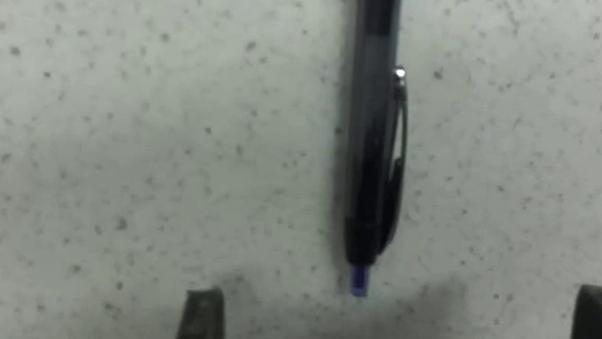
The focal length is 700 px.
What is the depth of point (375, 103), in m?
0.18
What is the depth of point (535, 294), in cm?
21.1
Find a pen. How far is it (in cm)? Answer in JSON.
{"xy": [375, 127], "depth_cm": 17.8}
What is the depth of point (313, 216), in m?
0.19
